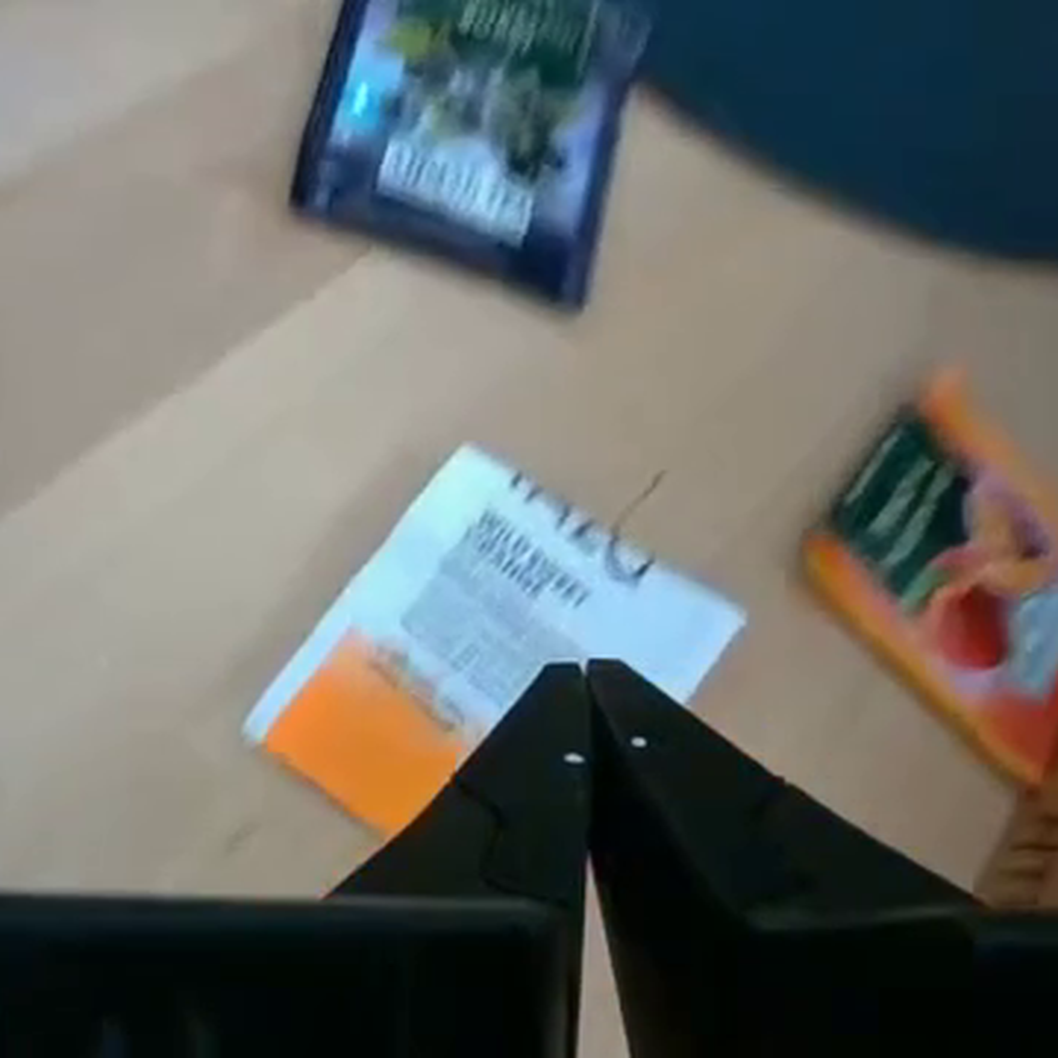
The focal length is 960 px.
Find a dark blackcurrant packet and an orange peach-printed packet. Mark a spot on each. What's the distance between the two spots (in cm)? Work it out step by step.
Dark blackcurrant packet: pixel (459, 145), depth ≈ 19.5 cm
Orange peach-printed packet: pixel (956, 562), depth ≈ 21.3 cm
Difference in the image plane ≈ 14.1 cm
Depth difference = 21.3 − 19.5 = 1.8 cm
Total distance = √(difference in the image plane² + depth difference²) = √(14.1² + 1.8²) = 14.2 cm
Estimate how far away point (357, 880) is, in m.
0.060
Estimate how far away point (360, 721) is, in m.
0.167
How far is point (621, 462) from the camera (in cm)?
19.6
